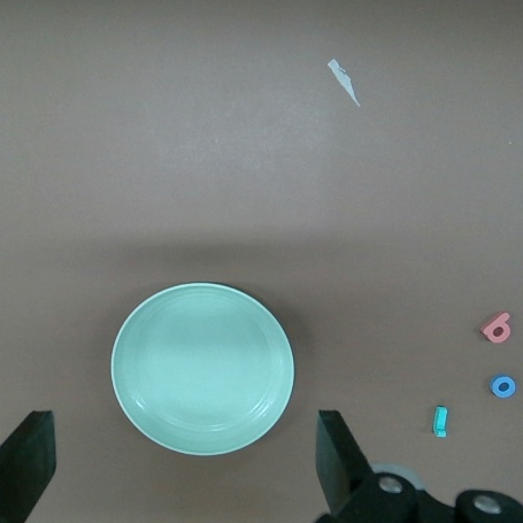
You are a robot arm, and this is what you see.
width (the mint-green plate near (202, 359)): 19.7 cm.
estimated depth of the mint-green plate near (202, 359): 49.9 cm.
